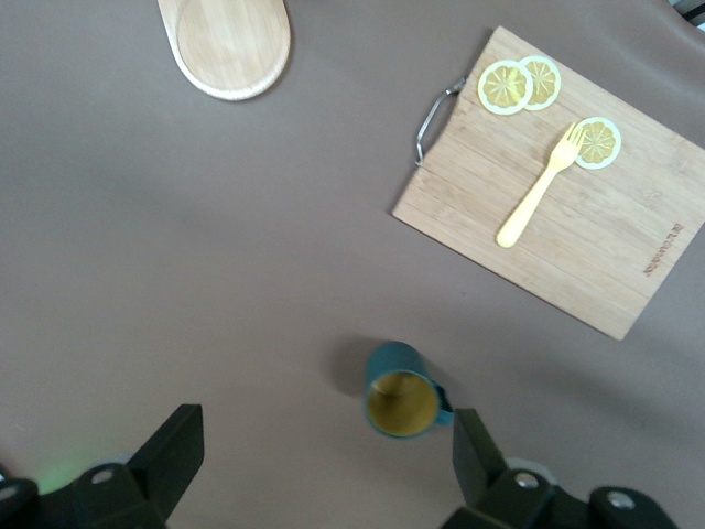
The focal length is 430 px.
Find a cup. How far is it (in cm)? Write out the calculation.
Location: (404, 402)
Edge pixels: (380, 346), (418, 434)
Size in pixels = √((418 − 380)² + (434 − 346)²) = 96 px
Real size ≈ 11.3 cm
Distance from the camera = focal length × real size ÷ size in pixels = 430 × 11.3 ÷ 96 = 50.6 cm
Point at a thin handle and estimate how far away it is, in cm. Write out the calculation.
Location: (518, 220)
Edge pixels: (501, 246), (552, 170)
Size in pixels = √((552 − 501)² + (246 − 170)²) = 92 px
Real size ≈ 10.3 cm
Distance from the camera = focal length × real size ÷ size in pixels = 430 × 10.3 ÷ 92 = 48.1 cm
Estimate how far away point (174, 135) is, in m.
0.506
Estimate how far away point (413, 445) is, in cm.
57.4
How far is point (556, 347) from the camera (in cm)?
55.0
